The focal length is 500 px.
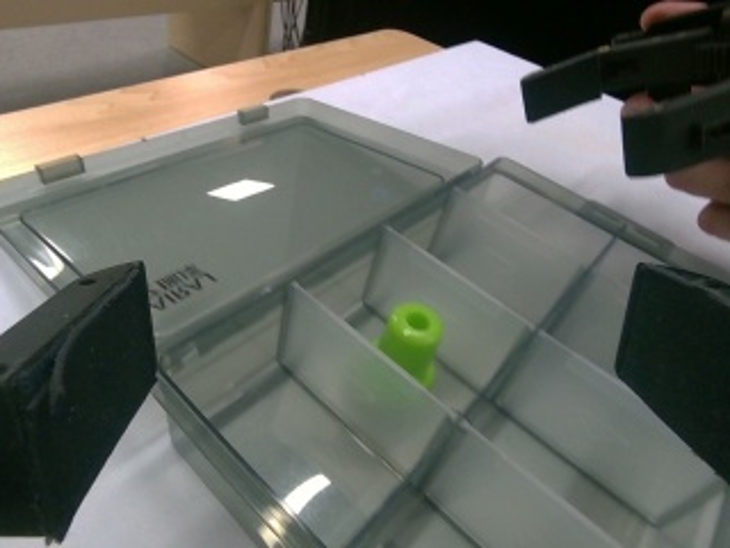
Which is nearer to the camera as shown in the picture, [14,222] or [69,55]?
[14,222]

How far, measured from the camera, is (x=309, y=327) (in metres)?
0.16

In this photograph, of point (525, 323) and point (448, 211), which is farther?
point (448, 211)

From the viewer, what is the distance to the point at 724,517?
5.31 inches

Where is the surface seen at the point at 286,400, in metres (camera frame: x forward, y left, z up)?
(0.170, 0.027, -0.044)

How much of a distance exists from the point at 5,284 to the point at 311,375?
0.12 m

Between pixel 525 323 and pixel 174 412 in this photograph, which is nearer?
pixel 174 412

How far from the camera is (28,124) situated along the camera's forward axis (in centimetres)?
29.6

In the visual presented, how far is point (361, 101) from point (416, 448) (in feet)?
0.94

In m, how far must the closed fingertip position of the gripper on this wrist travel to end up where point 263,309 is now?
0.05

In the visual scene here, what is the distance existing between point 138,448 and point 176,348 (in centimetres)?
4.5

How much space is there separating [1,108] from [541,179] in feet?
5.90

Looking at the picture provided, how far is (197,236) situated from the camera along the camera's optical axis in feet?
0.73

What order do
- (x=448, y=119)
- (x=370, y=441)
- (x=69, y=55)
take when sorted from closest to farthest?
(x=370, y=441) → (x=448, y=119) → (x=69, y=55)

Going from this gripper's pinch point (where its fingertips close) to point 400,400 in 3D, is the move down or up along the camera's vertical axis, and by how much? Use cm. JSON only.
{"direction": "down", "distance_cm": 3.4}

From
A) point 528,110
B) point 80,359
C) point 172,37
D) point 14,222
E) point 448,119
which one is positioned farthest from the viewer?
point 172,37

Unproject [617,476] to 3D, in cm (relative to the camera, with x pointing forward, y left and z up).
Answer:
(16.8, -8.3, -6.7)

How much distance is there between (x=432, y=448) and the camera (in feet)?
0.44

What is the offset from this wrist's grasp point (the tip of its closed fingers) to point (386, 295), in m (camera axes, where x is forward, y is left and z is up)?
(0.086, -0.006, -0.007)

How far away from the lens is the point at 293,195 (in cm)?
25.9

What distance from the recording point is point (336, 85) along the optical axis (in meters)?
0.38

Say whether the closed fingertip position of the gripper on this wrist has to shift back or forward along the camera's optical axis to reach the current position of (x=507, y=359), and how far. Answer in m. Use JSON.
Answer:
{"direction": "forward", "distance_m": 0.053}

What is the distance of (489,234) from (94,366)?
0.17m

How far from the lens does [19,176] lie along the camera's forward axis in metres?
0.21

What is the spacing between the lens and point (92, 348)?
70 mm

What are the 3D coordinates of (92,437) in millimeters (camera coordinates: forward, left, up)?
(71, 41, -24)

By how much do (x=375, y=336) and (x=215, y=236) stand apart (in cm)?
8.8
